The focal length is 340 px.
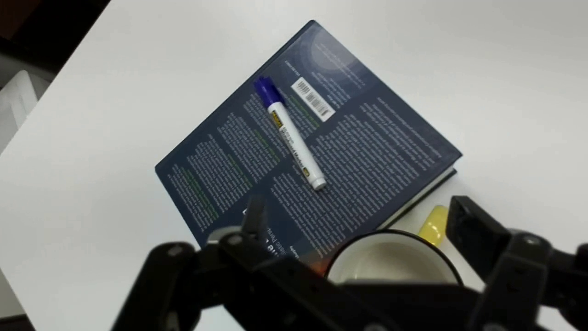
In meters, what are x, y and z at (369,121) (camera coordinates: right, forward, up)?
(0.067, 0.307, 0.041)

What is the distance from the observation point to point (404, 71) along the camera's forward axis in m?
0.351

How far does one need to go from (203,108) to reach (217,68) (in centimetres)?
5.6

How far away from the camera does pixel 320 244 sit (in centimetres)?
29.6

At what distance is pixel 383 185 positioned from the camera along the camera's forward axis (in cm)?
28.9

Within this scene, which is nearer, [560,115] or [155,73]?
[560,115]

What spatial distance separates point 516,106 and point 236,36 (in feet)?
1.073

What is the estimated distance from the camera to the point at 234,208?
1.091 ft

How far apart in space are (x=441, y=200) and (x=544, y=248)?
0.209 m

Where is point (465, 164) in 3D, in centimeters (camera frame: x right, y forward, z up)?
(15.7, 31.3, 0.3)

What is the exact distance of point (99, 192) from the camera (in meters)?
0.455

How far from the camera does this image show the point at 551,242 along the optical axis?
27.8 centimetres

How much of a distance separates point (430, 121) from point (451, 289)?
26.6 centimetres

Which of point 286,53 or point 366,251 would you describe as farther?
point 286,53

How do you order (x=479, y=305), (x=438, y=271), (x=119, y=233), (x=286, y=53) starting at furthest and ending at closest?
1. (x=119, y=233)
2. (x=286, y=53)
3. (x=438, y=271)
4. (x=479, y=305)

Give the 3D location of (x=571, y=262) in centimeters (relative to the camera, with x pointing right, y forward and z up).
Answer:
(9.1, 11.1, -3.1)

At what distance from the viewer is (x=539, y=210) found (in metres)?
0.286

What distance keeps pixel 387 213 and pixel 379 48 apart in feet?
0.616

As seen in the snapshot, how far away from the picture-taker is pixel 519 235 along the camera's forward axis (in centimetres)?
11.9

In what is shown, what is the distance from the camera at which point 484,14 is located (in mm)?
336

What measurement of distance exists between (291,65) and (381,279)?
8.79 inches

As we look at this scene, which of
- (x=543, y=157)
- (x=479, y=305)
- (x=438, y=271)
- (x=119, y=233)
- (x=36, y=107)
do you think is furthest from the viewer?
(x=36, y=107)

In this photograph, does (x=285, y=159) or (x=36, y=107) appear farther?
(x=36, y=107)
